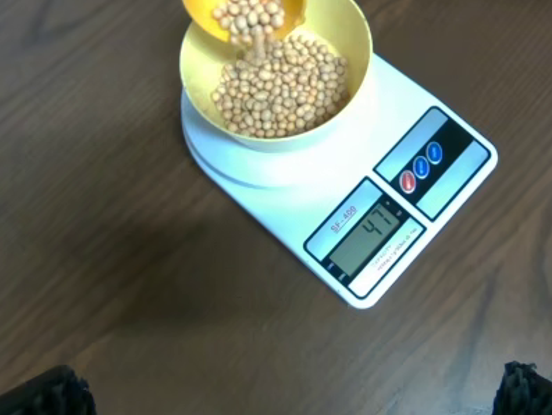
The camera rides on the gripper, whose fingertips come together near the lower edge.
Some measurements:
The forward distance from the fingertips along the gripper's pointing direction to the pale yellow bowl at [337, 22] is 0.262 meters.
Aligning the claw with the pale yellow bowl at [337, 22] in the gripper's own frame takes 0.028 meters to the right and 0.068 meters up.
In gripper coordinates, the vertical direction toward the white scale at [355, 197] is down.
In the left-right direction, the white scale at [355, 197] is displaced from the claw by 0.042 meters to the right.
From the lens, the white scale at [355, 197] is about 0.314 meters away.
